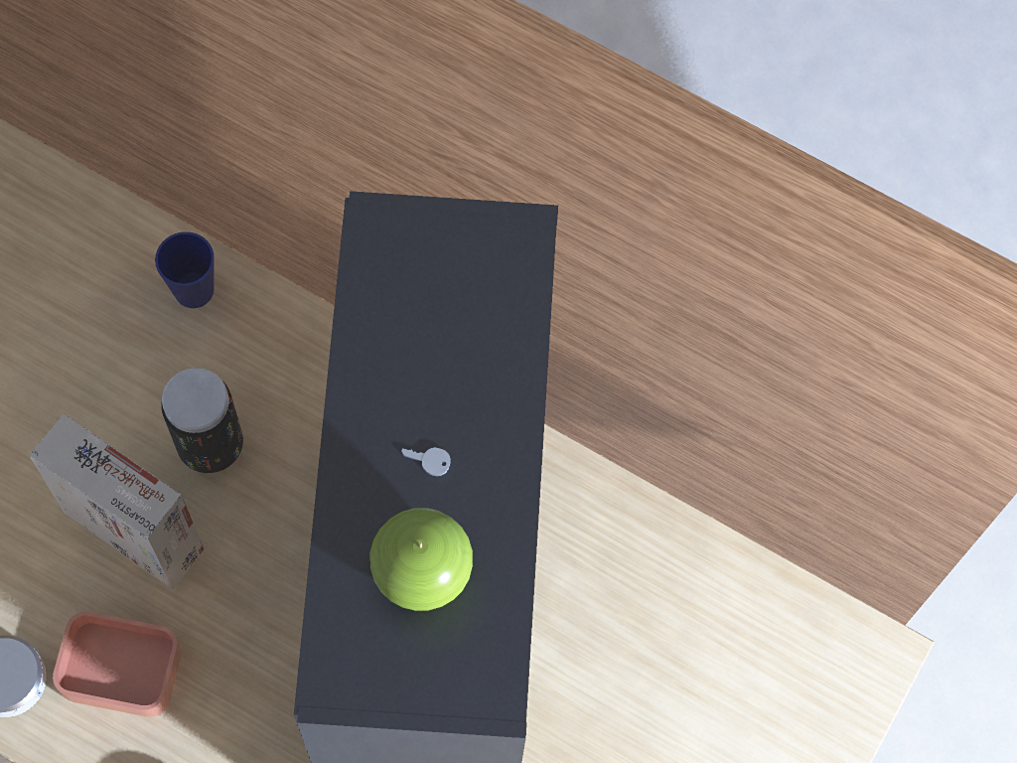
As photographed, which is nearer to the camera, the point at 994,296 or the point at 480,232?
the point at 480,232

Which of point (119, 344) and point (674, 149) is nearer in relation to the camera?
point (674, 149)

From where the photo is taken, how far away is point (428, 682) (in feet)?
5.523

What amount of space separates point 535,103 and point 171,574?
65.2 centimetres

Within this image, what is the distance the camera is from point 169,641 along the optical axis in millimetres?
2335

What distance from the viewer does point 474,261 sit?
181.0 cm

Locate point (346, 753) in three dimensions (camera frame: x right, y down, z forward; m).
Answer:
(-0.137, 0.314, 1.784)

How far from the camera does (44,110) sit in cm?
322.8

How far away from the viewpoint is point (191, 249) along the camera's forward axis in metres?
2.439

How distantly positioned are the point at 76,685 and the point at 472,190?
76.8 cm

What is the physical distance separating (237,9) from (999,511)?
1103 mm

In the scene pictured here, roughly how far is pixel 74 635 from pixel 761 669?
760 millimetres

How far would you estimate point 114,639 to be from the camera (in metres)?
2.334

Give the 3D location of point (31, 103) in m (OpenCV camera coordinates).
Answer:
(-0.731, -0.425, 3.233)

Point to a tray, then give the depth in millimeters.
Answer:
(117, 664), 2324 millimeters

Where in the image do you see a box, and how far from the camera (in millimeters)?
(118, 501), 2174 millimeters

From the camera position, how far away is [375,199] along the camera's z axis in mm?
1828

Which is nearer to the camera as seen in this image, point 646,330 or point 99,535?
point 99,535

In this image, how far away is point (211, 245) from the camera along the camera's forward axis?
94.62 inches
